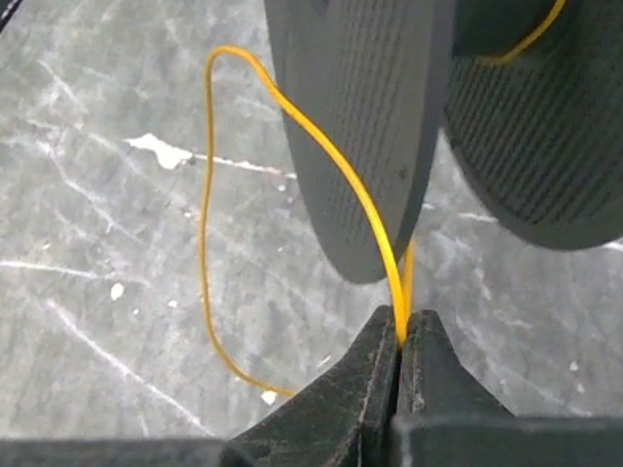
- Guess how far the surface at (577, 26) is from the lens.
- approx. 0.160 meters
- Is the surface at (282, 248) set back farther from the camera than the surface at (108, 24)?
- no
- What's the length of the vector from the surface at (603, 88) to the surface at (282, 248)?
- approx. 0.229 meters
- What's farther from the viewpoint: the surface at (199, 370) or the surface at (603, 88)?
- the surface at (199, 370)
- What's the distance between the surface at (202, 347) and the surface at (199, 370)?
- approx. 0.012 meters
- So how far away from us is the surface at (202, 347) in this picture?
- approx. 0.344 meters
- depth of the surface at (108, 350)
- approx. 0.349 meters
